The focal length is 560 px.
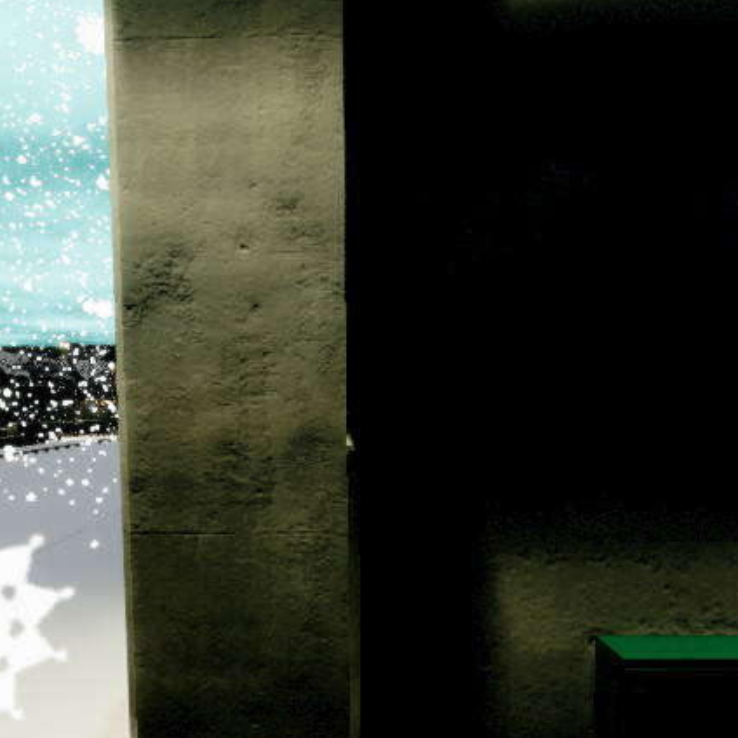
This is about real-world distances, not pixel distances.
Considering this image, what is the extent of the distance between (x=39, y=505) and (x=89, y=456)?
19.9 m

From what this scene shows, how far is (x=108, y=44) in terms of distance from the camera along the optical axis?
2.29 meters

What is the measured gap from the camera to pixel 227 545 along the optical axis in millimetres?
2165

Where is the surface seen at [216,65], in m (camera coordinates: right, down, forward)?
(-0.62, -1.17, 2.30)

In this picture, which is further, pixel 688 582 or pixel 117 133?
pixel 688 582

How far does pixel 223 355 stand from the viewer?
7.29 feet

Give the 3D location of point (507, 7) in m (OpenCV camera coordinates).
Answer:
(0.54, -1.48, 2.64)

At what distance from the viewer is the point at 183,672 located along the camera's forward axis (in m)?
2.11

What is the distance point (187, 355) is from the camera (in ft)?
7.24

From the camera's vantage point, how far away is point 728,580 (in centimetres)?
256

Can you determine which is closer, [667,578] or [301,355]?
[301,355]

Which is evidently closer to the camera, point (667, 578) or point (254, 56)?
point (254, 56)

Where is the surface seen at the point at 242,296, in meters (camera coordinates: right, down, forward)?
(-0.52, -0.28, 2.25)

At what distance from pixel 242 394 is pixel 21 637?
201 centimetres

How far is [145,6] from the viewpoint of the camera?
2.29 metres

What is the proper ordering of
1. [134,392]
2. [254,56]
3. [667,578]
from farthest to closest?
1. [667,578]
2. [254,56]
3. [134,392]

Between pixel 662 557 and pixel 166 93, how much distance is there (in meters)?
2.85

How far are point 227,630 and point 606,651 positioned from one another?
64.1 inches

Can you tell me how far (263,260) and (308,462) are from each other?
0.83 metres

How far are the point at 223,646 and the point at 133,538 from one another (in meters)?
0.59

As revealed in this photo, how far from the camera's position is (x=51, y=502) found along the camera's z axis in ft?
58.1

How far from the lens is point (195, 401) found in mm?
2196

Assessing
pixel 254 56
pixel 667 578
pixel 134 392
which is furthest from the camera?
pixel 667 578
